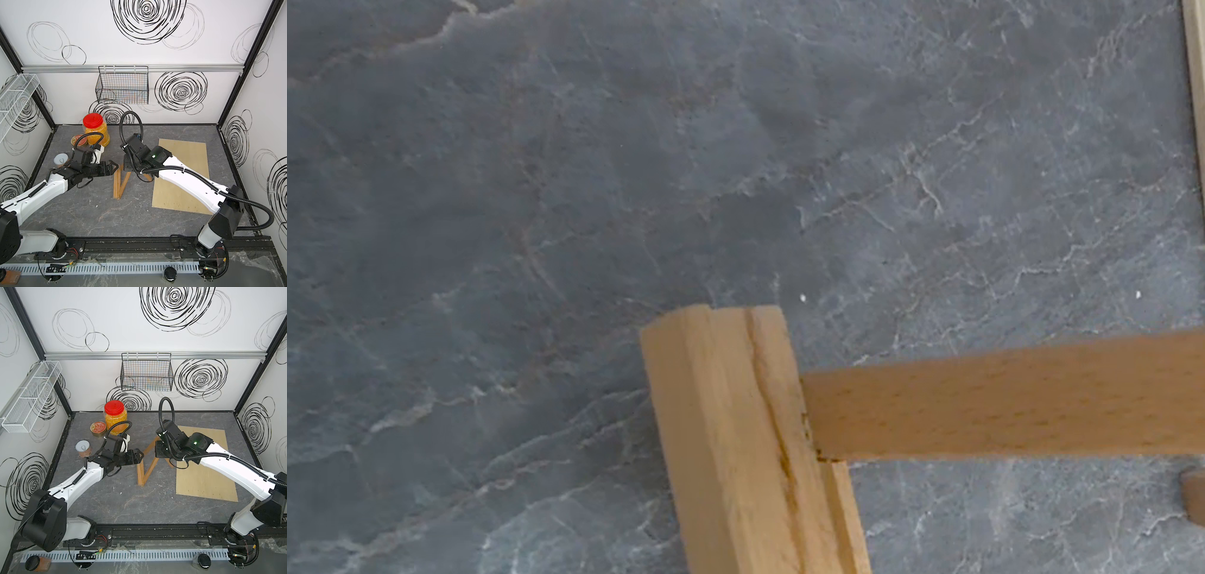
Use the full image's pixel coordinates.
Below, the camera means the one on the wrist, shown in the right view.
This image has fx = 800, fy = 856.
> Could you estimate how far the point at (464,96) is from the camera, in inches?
8.9 in
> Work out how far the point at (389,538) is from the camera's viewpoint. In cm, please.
19.7 cm
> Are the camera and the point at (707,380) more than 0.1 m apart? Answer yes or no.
yes
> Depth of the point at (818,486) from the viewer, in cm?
17.0 cm
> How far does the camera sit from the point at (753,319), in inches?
6.8 in
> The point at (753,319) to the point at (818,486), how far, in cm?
3.6 cm
